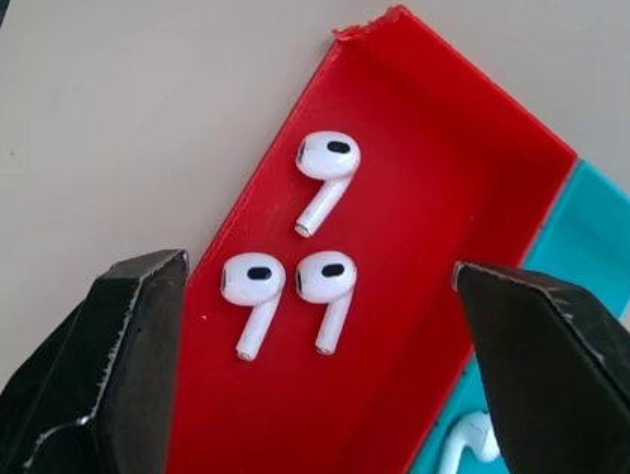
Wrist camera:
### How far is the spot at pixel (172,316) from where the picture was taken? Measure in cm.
9.0 centimetres

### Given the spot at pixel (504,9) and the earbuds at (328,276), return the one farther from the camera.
the spot at pixel (504,9)

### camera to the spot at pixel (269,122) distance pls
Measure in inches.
7.1 inches

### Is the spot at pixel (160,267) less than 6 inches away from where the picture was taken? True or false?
true

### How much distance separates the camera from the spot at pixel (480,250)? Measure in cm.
19.1 centimetres

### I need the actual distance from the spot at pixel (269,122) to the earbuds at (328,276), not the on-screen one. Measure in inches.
2.0 inches

